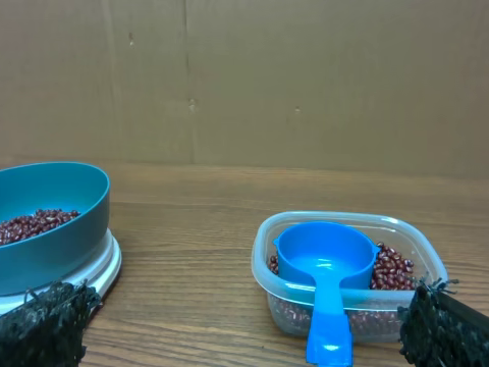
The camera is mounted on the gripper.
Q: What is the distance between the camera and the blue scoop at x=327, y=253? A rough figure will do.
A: 336 millimetres
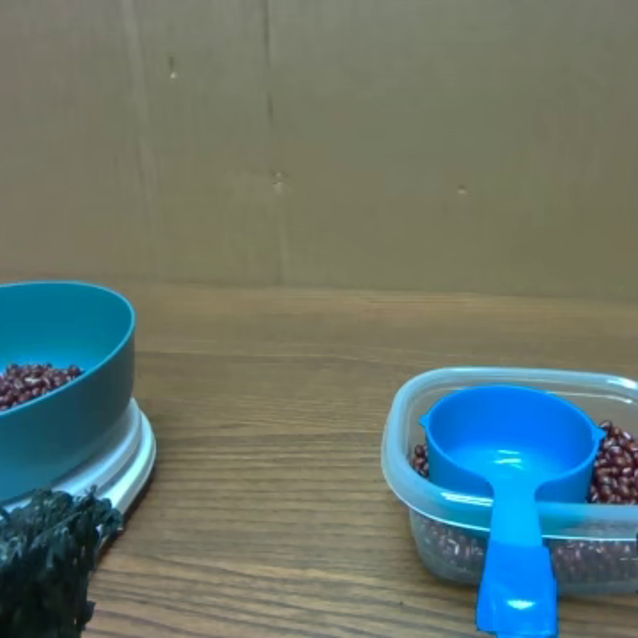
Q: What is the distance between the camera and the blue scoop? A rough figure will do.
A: 335 millimetres
